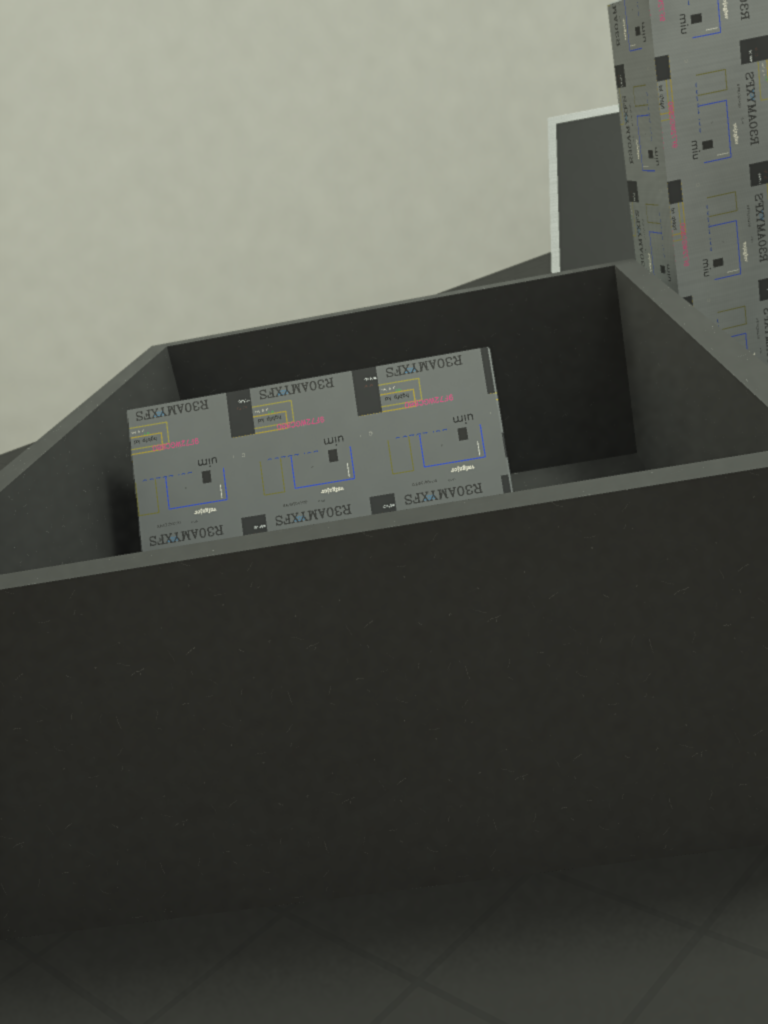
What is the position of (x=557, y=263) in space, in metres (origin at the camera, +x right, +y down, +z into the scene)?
(0.187, -0.268, 1.218)

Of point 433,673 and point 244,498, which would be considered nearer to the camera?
point 433,673

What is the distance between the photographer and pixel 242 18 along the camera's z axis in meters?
3.16

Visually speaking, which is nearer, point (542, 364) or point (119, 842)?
point (119, 842)

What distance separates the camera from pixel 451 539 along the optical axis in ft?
1.03

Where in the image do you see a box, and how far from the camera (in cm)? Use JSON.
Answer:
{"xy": [318, 450], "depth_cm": 52.6}

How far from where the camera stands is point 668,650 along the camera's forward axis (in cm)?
32.2

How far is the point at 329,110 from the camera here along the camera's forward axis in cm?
341.5

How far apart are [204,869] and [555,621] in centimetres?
13.7

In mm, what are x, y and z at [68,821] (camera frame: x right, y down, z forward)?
(-98, 96, 352)

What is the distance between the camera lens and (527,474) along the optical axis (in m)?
0.70

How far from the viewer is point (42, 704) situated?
0.34 metres

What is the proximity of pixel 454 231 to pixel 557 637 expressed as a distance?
3684 mm

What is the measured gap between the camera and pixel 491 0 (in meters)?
3.88

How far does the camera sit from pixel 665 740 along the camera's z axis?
33.2cm

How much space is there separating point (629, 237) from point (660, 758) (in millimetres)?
947

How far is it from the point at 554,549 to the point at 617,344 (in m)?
0.40

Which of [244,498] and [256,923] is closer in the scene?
[256,923]
